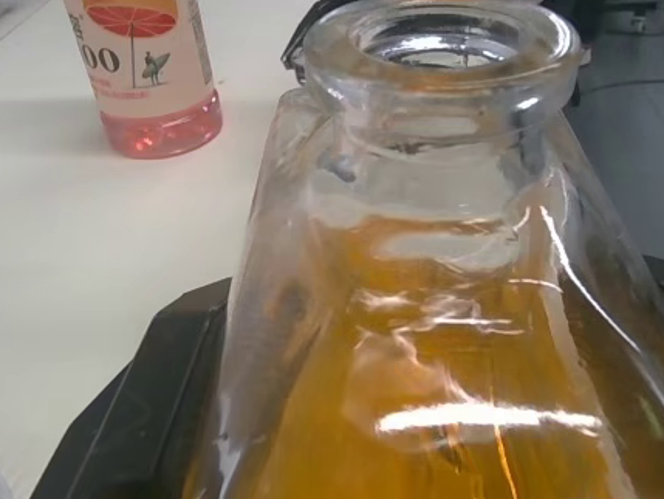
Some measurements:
the surface at (198, 349) compared to the surface at (152, 138), nearer: surface at (198, 349)
point-to-point distance the surface at (203, 386)–the surface at (141, 2) (centimeters): 26
lens-to-surface at (171, 307) distance (centimeters): 8
camera range to the surface at (0, 402) (centimeters): 21
farther item, the surface at (203, 386) vs the surface at (180, 132): surface at (180, 132)
